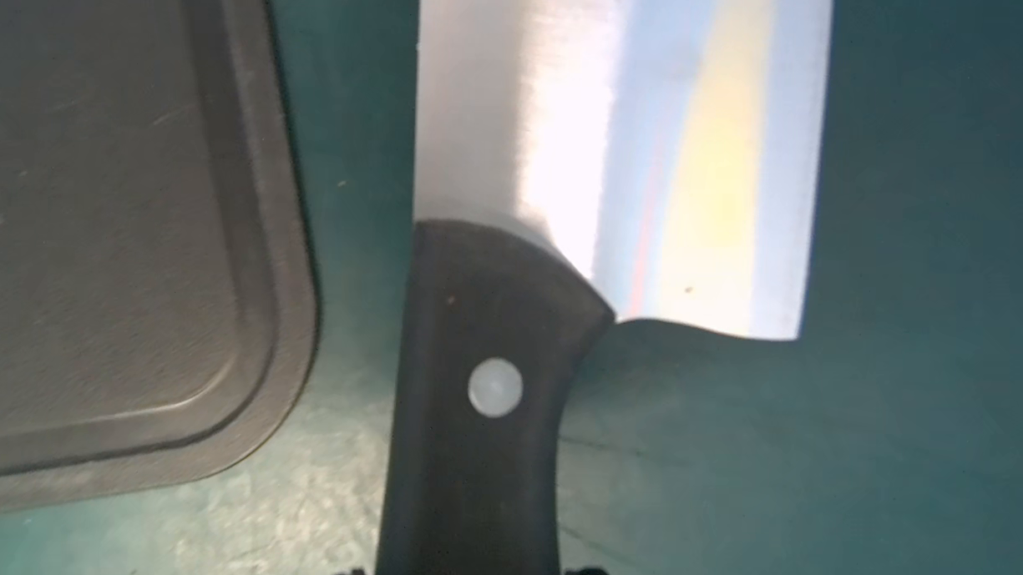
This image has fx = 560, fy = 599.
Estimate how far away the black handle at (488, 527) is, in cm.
7.3
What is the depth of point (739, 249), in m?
0.099
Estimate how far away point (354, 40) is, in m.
0.144
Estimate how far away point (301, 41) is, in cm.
14.4
